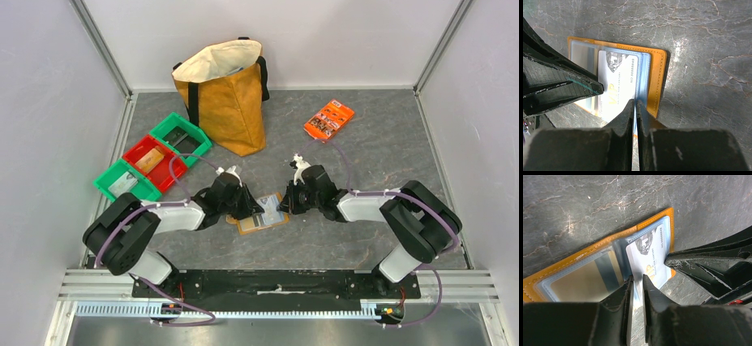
Input: Say whether the arm needs to shift left or right to align with the white credit card near column 649, row 255.
Output: Right
Input: After a 5.6 cm push forward along its pointing axis, is the end effector still shy of the white credit card near column 649, row 255? Reply YES or NO.
Output: NO
